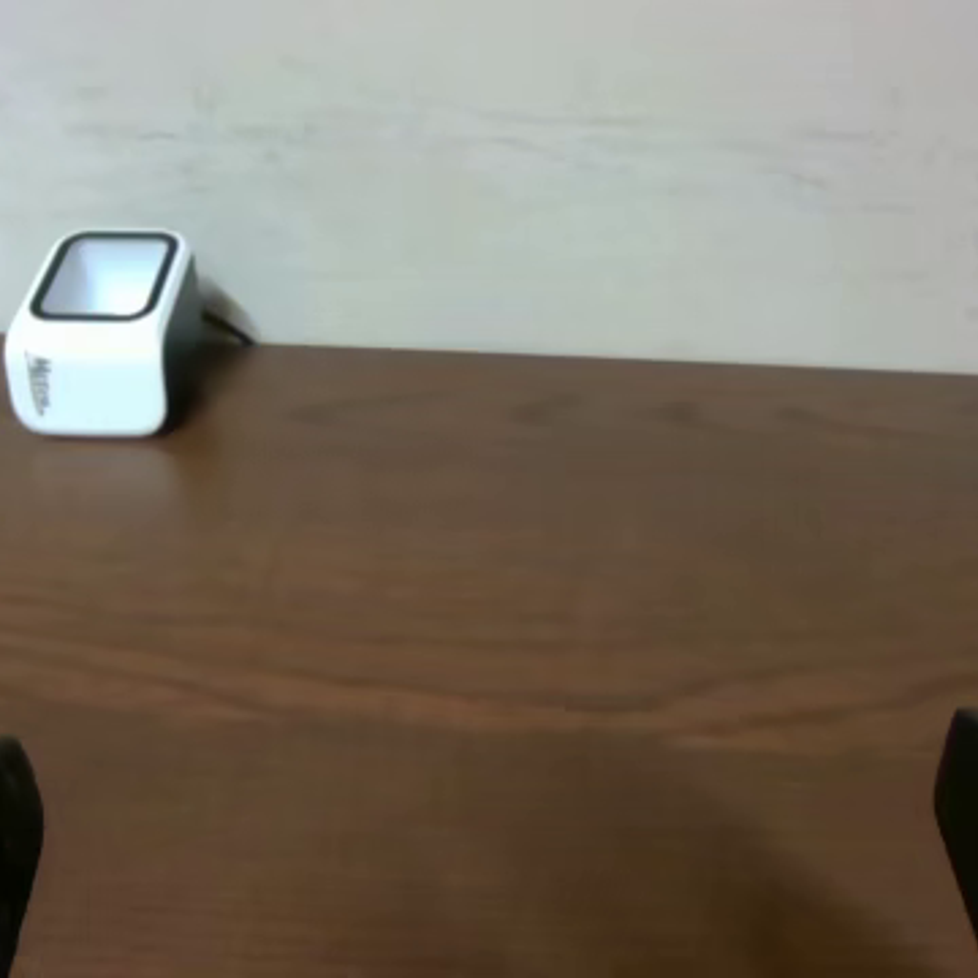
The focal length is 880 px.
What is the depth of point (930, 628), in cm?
37.1
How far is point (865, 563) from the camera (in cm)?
40.8
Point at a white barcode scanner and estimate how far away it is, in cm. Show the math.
Location: (107, 316)
Edges: (9, 334), (199, 334)
Apparent span = 199 - 9 = 190 px
Real span: about 10.5 cm
Depth = focal length * real span / apparent span = 880 * 10.5 / 190 = 48.6 cm
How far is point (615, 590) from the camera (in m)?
0.389
